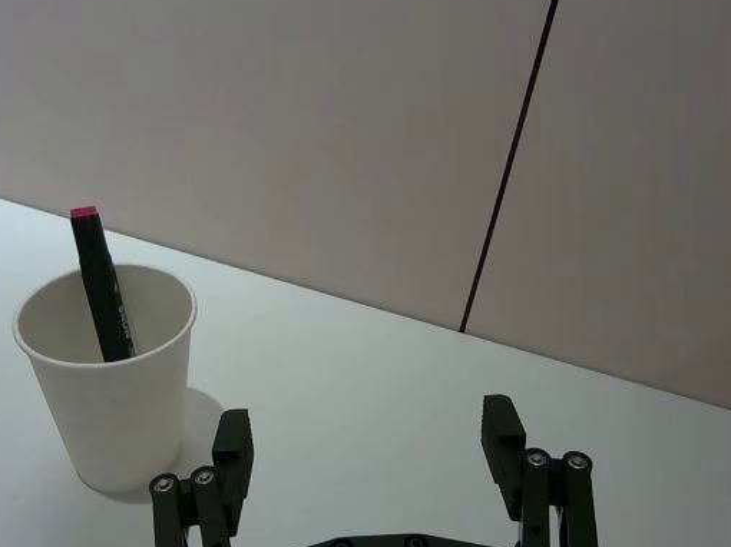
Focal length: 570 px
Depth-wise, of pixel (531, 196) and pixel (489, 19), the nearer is pixel (489, 19).
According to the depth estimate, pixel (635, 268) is 0.427m from the camera.
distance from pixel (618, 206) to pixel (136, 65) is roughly 0.397m
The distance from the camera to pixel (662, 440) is 0.432m.
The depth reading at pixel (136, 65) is 0.460m.
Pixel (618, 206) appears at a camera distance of 0.407m.
